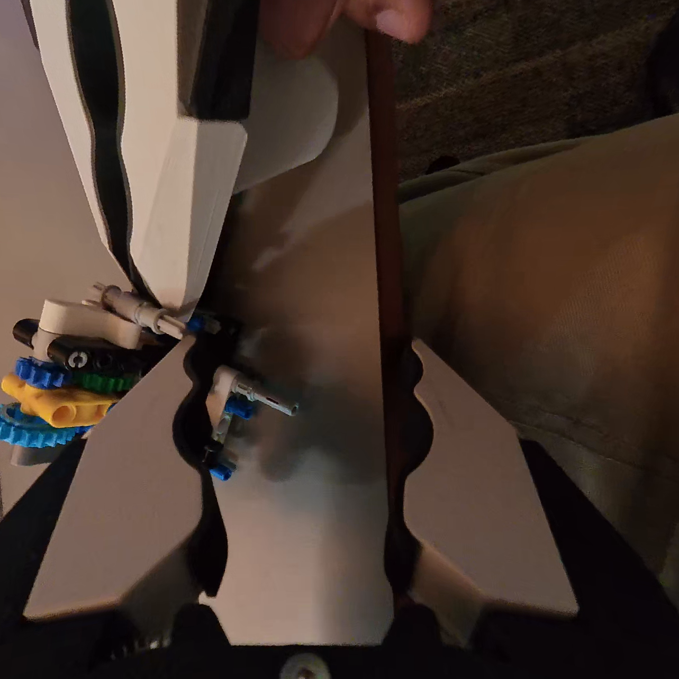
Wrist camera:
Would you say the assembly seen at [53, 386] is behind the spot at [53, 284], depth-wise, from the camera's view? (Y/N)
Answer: N.
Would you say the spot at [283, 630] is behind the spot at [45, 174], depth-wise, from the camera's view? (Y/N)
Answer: N.
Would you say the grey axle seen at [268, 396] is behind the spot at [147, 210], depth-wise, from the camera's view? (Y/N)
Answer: Y.
